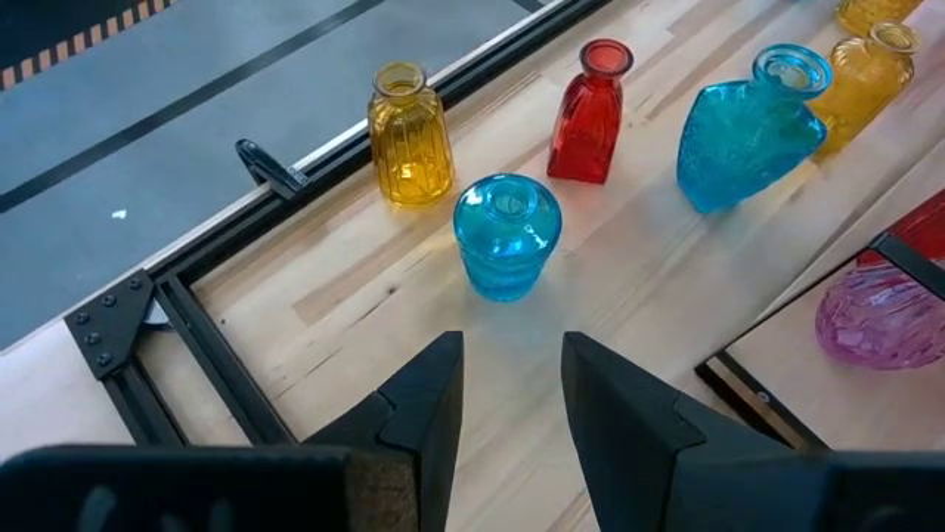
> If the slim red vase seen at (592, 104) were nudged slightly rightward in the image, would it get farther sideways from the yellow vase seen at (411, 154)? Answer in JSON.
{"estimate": "yes"}
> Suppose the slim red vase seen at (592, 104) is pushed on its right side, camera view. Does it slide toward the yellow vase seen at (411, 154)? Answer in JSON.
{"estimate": "yes"}
